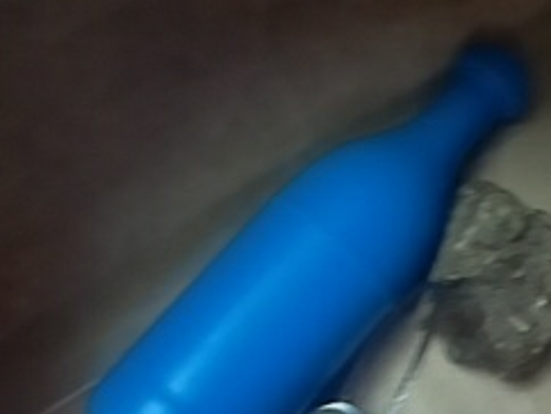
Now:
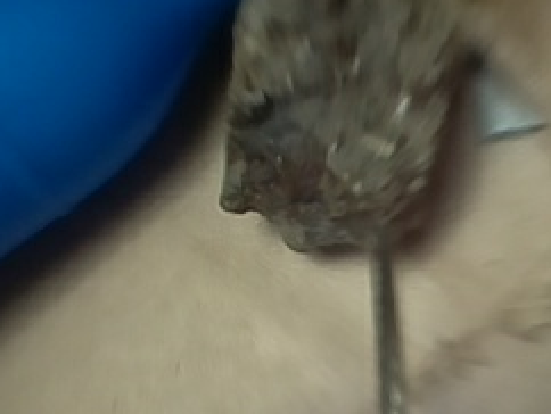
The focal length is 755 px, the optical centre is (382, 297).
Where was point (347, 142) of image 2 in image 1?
[500, 317]
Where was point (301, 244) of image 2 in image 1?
[456, 357]
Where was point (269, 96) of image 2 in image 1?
[462, 277]
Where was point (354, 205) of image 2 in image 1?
[494, 353]
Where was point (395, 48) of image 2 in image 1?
[545, 270]
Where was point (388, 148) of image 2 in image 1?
[524, 327]
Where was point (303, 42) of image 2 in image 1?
[492, 255]
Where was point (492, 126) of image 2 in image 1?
out of view
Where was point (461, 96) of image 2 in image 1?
out of view
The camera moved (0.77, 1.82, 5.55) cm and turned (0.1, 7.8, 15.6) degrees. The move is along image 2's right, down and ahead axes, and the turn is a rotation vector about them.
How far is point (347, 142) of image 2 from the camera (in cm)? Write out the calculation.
In image 1: (500, 317)
Lens distortion: small
Corrected for the turn = (500, 317) rotated by (-0.1, -7.8, -15.6) degrees = (399, 300)
Shift in y = 300 - 142 = 158 px
Pixels from centre = 300 - 297 = 3 px
Depth = (focal length * move down - pixels from centre * move ahead) / shift = (755 * 1.82 - 3 * 5.55) / 158 = (1374.1 - 16.65) / 158 = 1357.45 / 158 = 8.6 cm
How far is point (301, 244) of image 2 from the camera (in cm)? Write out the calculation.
In image 1: (456, 357)
Lens distortion: small
Corrected for the turn = (456, 357) rotated by (-0.1, -7.8, -15.6) degrees = (368, 350)
Shift in y = 350 - 244 = 106 px
Pixels from centre = 350 - 297 = 53 px
Depth = (focal length * move down - pixels from centre * move ahead) / shift = (755 * 1.82 - 53 * 5.55) / 106 = (1374.1 - 294.15) / 106 = 1079.95 / 106 = 10.2 cm
